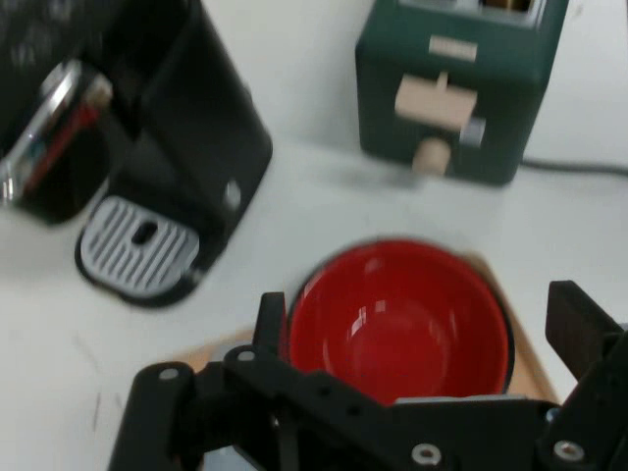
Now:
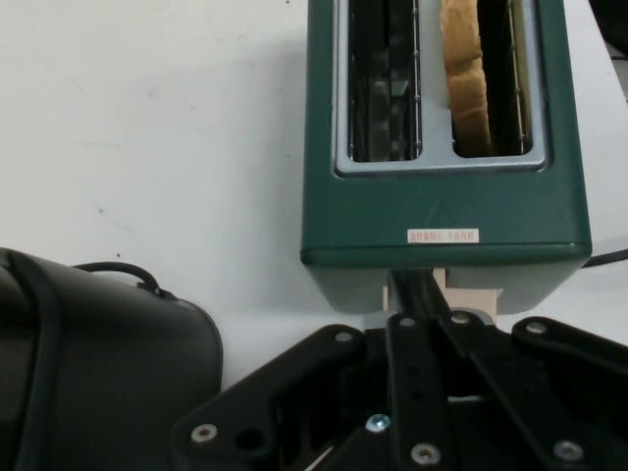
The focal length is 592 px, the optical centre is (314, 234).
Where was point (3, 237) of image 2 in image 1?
hidden
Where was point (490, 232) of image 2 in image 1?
[484, 55]
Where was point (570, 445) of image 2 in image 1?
on the gripper
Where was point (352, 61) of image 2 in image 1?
out of view
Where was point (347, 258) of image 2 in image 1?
[385, 52]
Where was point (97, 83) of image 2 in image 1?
out of view
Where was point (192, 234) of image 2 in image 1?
[274, 81]
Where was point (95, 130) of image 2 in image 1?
out of view
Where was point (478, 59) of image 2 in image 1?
out of view
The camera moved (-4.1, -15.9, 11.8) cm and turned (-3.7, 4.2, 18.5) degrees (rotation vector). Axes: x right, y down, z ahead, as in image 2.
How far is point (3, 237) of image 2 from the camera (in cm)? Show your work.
In image 1: hidden, so can't triangulate
Depth ~ 47.2 cm
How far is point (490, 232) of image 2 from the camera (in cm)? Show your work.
In image 1: (484, 55)
Lens distortion: small
Corrected for the turn = (484, 55) rotated by (3.7, -4.2, -18.5) degrees = (370, -23)
Shift in y = -23 - 232 = -255 px
Pixels from centre = -23 - 234 = -257 px
Depth = (focal length * move down - pixels from centre * move ahead) / shift = (592 * (-15.9) - (-257) * 11.8) / (-255) = (-9412.8 - (-3032.6)) / (-255) = -6380.2 / (-255) = 25.0 cm
